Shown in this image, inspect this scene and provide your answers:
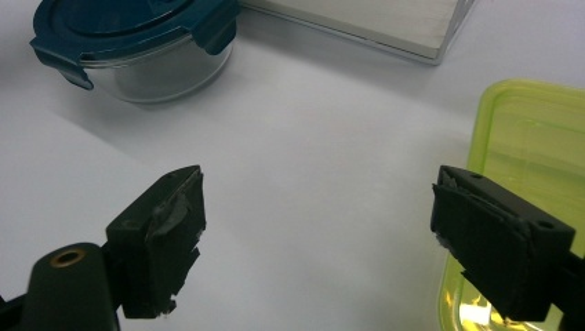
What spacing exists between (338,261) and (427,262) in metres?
0.05

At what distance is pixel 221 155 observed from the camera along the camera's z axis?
0.22 m

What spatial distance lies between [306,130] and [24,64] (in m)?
0.30

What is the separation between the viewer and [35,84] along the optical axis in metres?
0.28

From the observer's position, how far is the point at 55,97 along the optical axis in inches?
10.71

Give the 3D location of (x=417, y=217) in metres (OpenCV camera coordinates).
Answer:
(0.076, 0.032, 0.182)

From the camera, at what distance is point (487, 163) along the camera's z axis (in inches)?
7.57

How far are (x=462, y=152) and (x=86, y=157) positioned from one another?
277 millimetres

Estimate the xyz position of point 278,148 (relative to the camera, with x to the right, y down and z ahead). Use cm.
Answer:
(-1.0, -1.2, 22.0)

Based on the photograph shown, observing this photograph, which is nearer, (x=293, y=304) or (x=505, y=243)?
(x=505, y=243)

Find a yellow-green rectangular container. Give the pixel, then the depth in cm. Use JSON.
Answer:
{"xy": [531, 159], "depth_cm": 19.1}

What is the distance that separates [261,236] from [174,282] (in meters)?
0.11

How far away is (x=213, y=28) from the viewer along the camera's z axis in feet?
0.68

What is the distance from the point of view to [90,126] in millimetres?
250

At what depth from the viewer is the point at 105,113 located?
25.5 cm

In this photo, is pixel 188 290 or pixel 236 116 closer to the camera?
pixel 188 290

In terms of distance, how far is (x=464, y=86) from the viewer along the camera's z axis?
232 mm

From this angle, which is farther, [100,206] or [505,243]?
[100,206]
